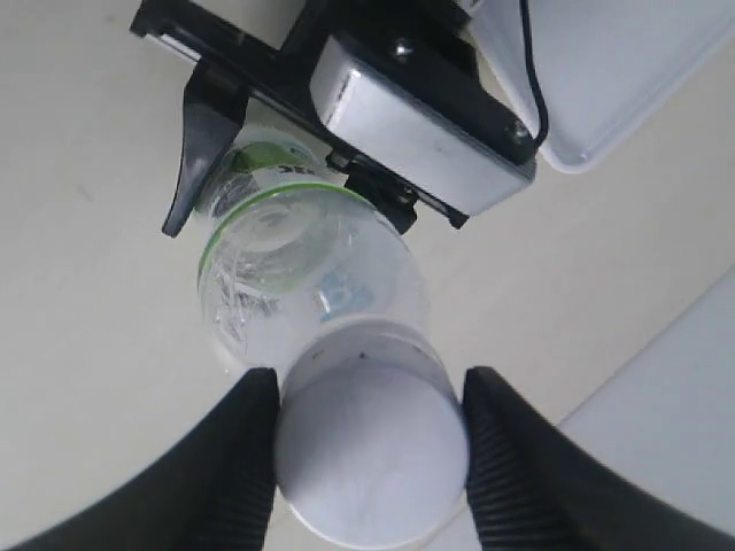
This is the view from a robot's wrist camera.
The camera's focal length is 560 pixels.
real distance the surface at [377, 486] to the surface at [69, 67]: 9.9 in
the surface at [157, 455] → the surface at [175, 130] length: 8.5 in
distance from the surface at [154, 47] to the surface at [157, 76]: 0.5 in
